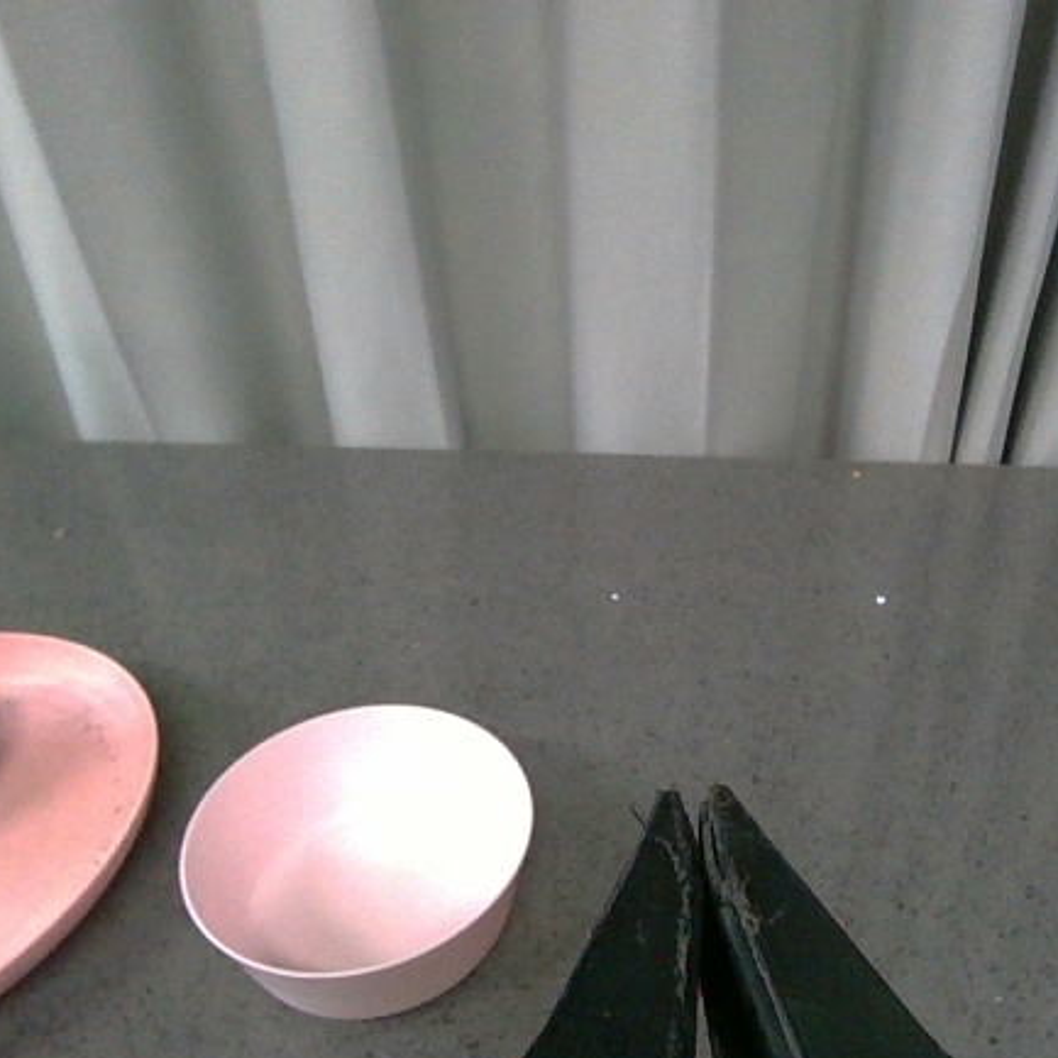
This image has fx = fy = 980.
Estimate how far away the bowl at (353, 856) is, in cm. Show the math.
True span ~ 12.2 cm
Edge pixels: (256, 981), (471, 724)
Apparent span = sqrt((471 - 256)**2 + (981 - 724)**2) = 335 px
Distance = focal length * true span / apparent span = 980 * 12.2 / 335 = 35.7 cm
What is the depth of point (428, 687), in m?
0.476
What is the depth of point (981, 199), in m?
0.542
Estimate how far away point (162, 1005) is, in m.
0.333
